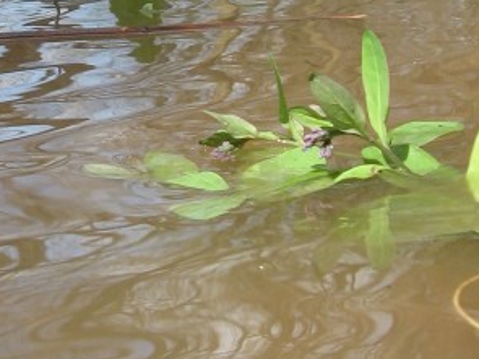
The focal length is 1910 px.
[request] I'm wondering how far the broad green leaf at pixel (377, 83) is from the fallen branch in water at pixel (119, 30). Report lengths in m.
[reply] 0.46 meters
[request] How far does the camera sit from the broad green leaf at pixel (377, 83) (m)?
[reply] 1.42 meters
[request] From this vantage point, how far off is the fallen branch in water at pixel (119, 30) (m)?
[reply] 1.84 meters
